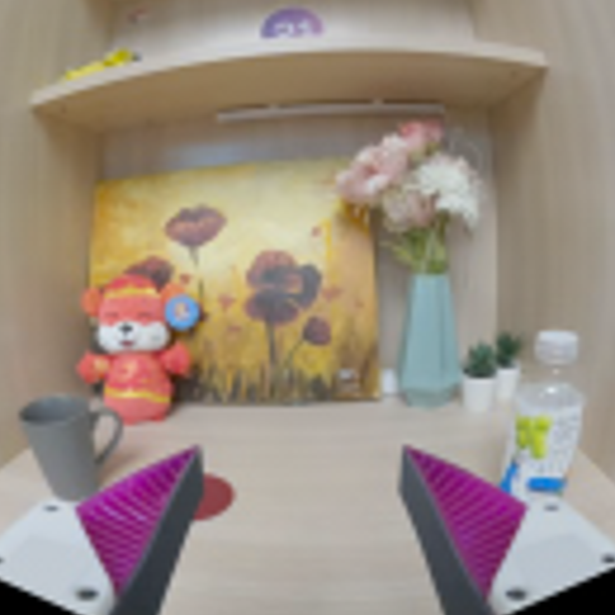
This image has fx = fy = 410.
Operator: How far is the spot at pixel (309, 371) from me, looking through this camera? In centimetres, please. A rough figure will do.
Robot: 65cm
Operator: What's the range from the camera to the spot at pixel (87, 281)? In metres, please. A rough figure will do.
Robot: 0.68m
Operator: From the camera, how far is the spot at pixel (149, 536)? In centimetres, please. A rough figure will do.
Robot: 9cm
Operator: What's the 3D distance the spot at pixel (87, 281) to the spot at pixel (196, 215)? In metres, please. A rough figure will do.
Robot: 0.24m
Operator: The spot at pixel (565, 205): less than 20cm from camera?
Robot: Nope
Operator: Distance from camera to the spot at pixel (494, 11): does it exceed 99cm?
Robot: Nope
